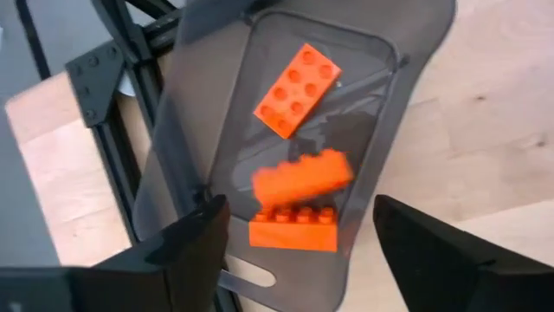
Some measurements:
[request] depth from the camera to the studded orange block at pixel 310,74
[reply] Around 19.0 cm.
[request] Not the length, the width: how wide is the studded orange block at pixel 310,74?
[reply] The studded orange block at pixel 310,74: about 3.3 cm.
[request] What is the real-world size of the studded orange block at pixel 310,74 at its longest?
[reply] Maybe 6.1 cm.
